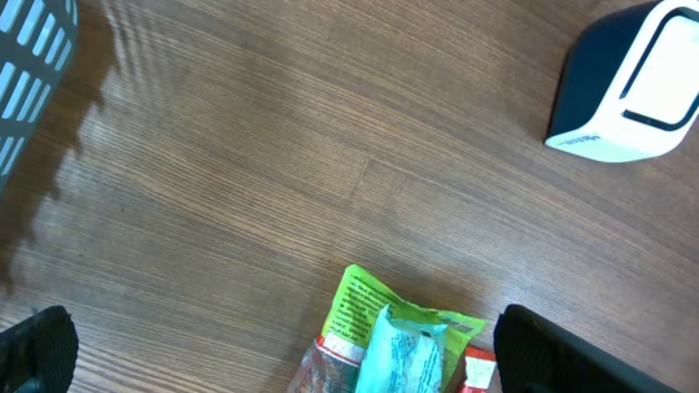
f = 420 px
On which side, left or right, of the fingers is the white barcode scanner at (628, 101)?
right
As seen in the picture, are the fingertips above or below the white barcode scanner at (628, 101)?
below
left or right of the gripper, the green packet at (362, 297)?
right
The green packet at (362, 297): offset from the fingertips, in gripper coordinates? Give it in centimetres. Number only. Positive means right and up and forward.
(5.9, -15.9, 18.9)
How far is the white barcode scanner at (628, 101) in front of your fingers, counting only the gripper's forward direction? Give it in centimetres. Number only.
24.7
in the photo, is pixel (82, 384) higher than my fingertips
no
